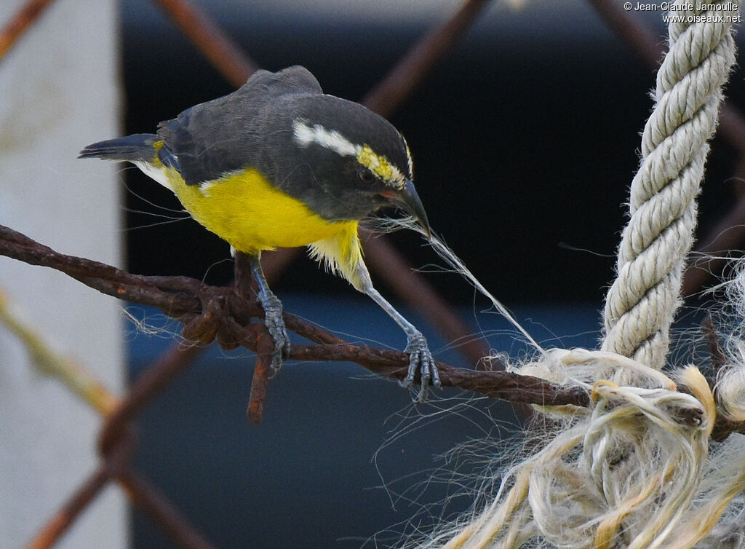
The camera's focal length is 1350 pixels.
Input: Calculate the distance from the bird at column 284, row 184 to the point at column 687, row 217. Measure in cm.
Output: The distance is about 10 cm.
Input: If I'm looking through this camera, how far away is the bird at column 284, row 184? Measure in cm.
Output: That's 31 cm.
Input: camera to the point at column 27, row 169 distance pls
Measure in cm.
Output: 38 cm from the camera.
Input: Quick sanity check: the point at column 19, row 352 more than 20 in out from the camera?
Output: No
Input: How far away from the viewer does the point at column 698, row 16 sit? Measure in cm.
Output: Roughly 25 cm.
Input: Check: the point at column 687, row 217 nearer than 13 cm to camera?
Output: No
